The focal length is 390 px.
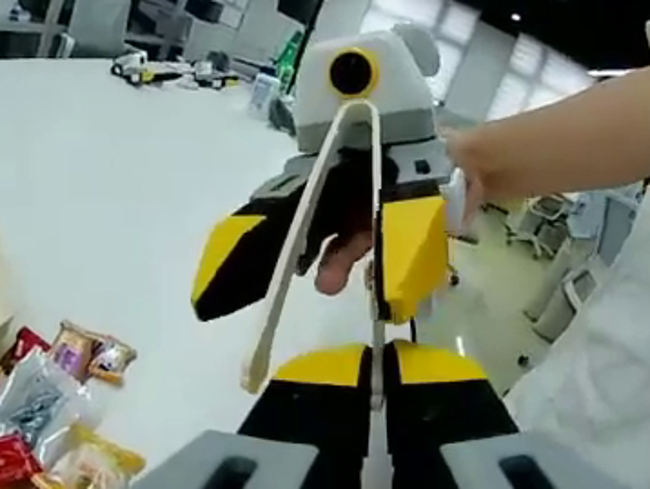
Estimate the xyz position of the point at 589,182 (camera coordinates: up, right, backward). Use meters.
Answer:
(0.041, 0.208, -0.250)

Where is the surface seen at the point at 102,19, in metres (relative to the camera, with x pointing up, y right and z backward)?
(1.413, -1.593, -1.965)

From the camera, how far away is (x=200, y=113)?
98.6 centimetres

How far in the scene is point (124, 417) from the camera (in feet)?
0.745

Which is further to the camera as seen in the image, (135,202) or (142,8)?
(142,8)

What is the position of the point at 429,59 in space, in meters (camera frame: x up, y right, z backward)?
(0.110, 0.061, -0.204)

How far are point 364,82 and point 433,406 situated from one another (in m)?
0.159

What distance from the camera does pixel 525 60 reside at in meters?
4.627

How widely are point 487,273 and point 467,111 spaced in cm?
308.8

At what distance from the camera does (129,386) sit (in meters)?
0.252

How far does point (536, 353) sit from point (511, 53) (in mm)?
4581

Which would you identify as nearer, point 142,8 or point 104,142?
point 104,142

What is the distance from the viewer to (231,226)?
134 millimetres

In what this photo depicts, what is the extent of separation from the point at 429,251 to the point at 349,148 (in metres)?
0.107

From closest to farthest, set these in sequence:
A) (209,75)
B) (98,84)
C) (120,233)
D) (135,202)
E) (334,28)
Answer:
(120,233), (135,202), (98,84), (209,75), (334,28)

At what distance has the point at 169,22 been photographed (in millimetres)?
3037

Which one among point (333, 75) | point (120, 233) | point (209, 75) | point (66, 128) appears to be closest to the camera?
point (333, 75)

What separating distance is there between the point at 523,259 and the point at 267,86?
3409 mm

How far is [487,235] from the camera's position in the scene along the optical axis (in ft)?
12.905

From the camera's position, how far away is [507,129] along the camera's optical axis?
25.9cm

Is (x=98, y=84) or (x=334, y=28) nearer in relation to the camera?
(x=98, y=84)

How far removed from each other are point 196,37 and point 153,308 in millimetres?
3315

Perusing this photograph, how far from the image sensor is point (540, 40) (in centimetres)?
460.0
